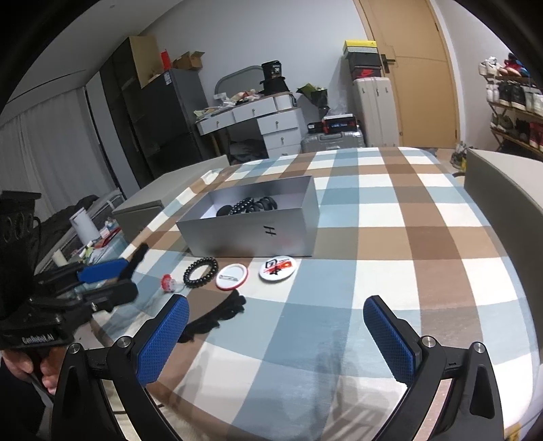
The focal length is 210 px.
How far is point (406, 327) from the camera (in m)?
0.071
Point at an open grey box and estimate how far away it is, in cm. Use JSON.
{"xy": [251, 237], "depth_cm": 24.7}
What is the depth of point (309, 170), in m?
0.489
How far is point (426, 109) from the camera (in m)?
1.440
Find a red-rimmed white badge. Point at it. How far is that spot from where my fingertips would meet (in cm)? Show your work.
Where the fingertips would meet: pixel (279, 293), depth ≈ 12.9 cm
Red-rimmed white badge: pixel (232, 276), depth ≈ 24.2 cm
Ahead = object depth - fingertip depth = 24.2 - 12.9 = 11.3 cm
Right of the fingertips ≈ -5.4 cm
Down from the fingertips ≈ 1.3 cm
Distance = √(ahead² + right² + down²) = √(11.3² + (-5.4)² + 1.3²) = 12.6 cm
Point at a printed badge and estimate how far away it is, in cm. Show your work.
Position in the image: (277, 268)
Edges: (258, 274), (296, 264)
Span in the image = √((296 - 258)² + (274 - 264)²) = 39 px
Actual span ≈ 4.3 cm
Distance from the camera = focal length × actual span / span in the image = 210 × 4.3 / 39 = 23.2 cm
